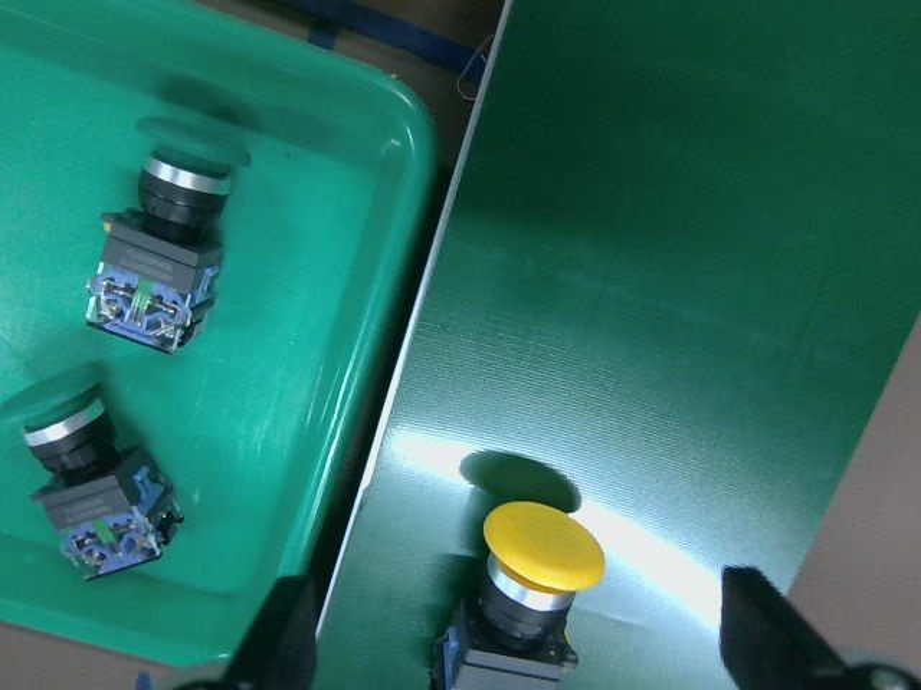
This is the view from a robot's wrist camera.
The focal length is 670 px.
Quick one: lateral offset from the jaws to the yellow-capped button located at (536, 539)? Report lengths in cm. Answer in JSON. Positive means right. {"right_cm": 1.0}
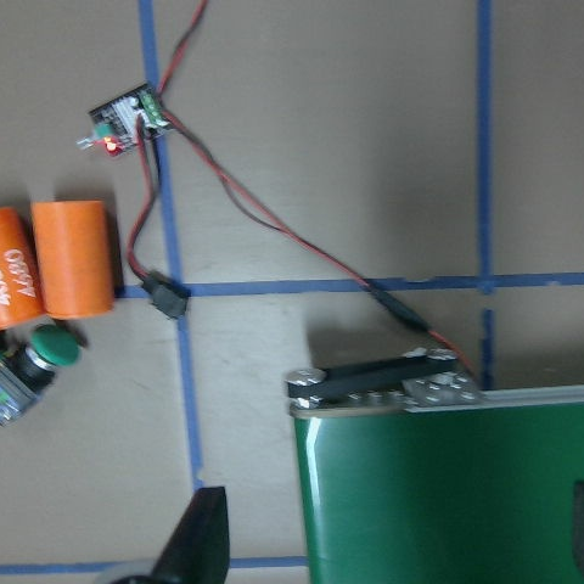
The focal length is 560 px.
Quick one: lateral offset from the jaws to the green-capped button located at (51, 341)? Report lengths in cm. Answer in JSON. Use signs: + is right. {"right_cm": -23.9}
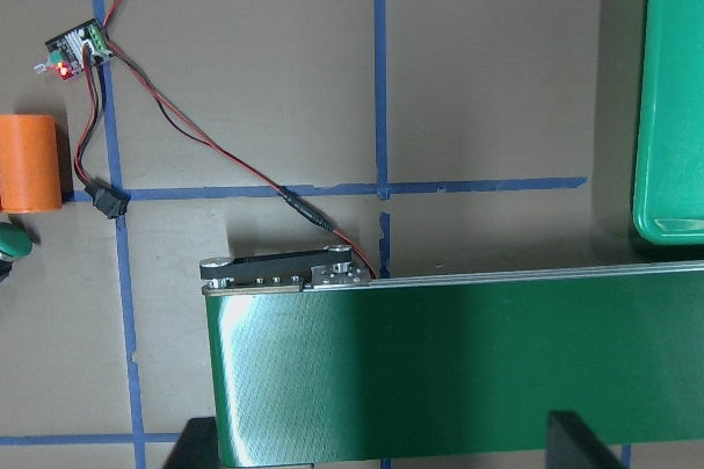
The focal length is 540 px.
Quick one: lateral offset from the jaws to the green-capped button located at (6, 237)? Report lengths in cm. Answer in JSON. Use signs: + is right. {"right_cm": -30.2}
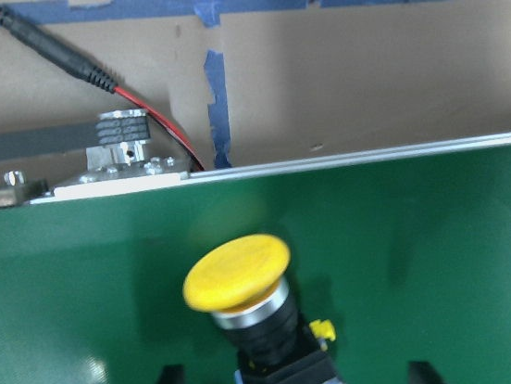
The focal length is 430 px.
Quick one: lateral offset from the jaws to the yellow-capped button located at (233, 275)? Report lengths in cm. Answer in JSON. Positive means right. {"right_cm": -2.1}
